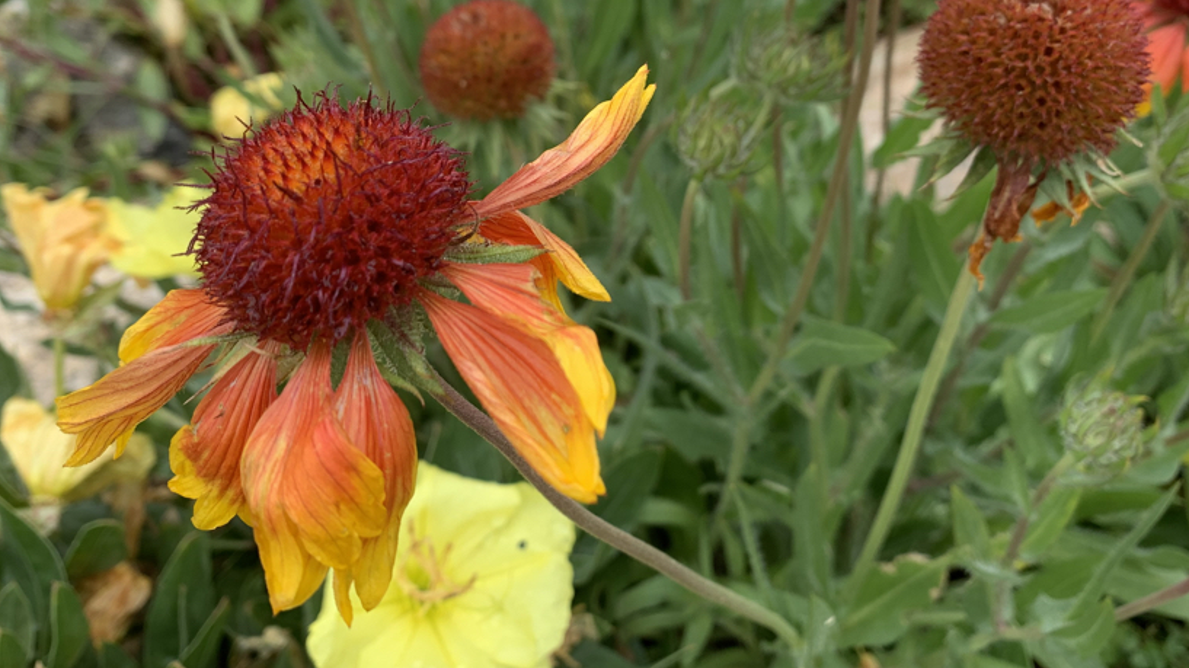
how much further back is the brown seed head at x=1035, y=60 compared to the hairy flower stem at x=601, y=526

Estimated 24 millimetres.

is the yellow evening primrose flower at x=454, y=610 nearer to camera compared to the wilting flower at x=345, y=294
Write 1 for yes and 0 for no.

0

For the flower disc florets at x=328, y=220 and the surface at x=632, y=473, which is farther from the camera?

The surface at x=632, y=473 is the farther one.

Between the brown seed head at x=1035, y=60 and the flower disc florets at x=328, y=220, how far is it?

Somewhere around 91 millimetres.

